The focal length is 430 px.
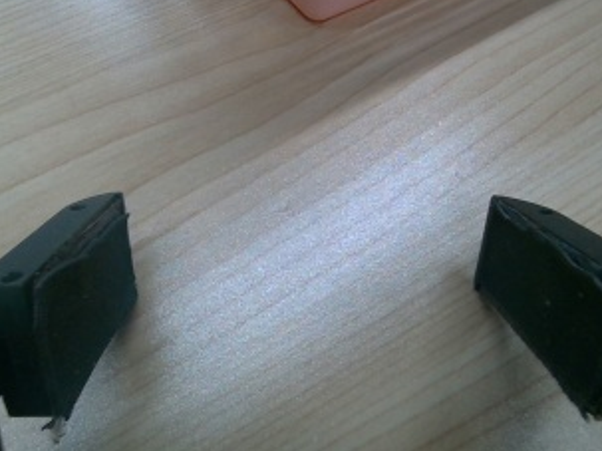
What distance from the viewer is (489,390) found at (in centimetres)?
9.9

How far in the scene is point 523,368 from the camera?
0.10m

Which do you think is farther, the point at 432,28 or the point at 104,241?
the point at 432,28

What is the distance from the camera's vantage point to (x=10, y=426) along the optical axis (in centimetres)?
8.3

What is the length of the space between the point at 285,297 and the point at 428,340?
0.04 m

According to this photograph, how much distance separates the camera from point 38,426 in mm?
88

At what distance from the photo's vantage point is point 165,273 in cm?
10.4

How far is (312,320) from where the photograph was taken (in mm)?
103

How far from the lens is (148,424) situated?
91mm

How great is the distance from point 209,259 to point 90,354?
0.04m

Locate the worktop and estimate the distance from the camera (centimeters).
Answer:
(304, 185), 11.7 centimeters

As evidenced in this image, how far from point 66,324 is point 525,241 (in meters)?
0.07

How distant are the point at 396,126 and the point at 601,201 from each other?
59 mm

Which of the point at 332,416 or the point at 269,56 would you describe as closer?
the point at 332,416

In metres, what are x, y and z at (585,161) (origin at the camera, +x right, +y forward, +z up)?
(0.081, 0.126, 0.018)

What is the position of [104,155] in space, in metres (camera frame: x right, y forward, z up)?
(-0.054, 0.116, 0.019)

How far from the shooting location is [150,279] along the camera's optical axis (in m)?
0.10

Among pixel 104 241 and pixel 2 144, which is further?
pixel 2 144
